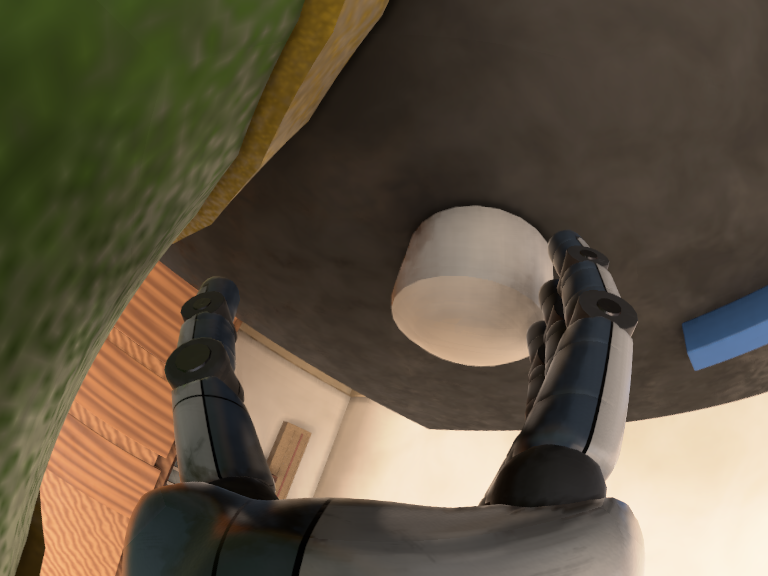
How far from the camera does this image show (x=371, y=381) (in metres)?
0.522

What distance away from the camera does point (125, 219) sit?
0.065m

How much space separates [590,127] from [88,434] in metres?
1.307

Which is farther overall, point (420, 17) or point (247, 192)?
point (247, 192)

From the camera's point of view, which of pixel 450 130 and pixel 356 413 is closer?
pixel 450 130

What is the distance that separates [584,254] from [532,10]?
10.6 centimetres

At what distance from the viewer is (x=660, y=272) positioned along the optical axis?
6.64 inches

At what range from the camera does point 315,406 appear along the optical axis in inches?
78.89

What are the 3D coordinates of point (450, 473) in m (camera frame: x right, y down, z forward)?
(0.295, 0.822, 1.249)

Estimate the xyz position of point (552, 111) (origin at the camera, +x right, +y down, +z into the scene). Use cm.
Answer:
(8.1, -8.5, 12.5)

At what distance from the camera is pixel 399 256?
24.9 cm

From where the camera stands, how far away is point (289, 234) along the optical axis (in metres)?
0.269

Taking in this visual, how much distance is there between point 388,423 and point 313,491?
2.426 ft

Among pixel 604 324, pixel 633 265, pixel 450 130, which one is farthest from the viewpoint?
pixel 633 265

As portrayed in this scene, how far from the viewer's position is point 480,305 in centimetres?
15.7

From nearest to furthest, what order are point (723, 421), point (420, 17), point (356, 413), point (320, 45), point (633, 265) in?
point (320, 45) < point (420, 17) < point (633, 265) < point (723, 421) < point (356, 413)

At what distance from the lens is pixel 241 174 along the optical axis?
0.459ft

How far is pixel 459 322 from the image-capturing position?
0.175 m

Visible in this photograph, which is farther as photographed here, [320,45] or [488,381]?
[488,381]

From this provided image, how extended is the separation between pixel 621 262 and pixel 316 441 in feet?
6.951

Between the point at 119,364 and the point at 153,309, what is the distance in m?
0.233

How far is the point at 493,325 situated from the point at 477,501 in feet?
4.159

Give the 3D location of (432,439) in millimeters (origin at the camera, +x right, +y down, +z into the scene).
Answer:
(238, 742, 1452)
